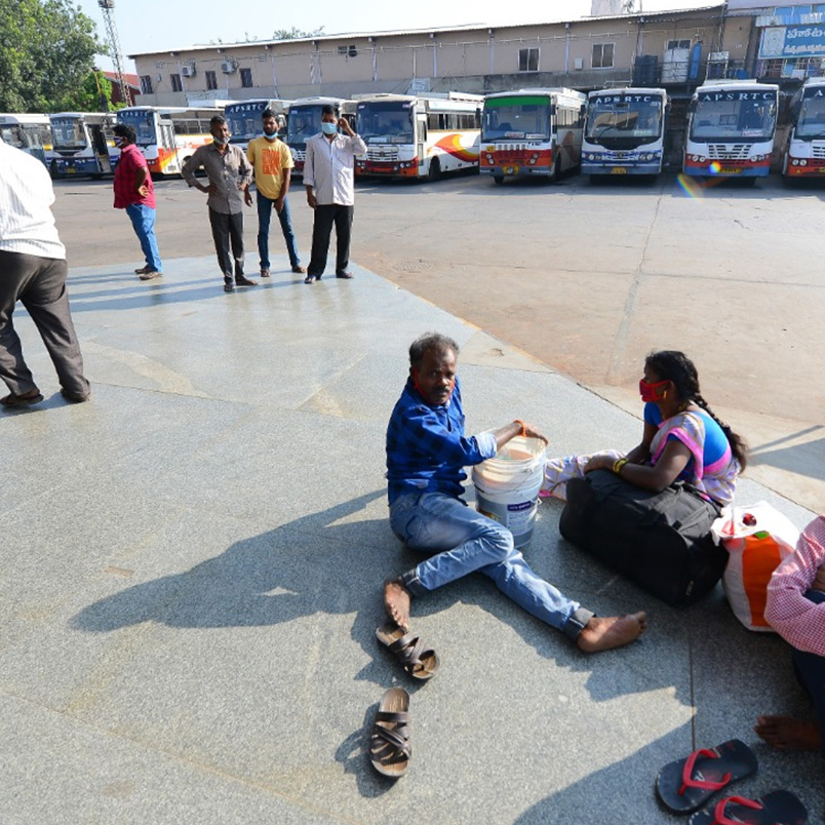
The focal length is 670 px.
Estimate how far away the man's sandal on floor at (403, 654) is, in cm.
234.4
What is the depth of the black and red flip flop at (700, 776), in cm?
192.7
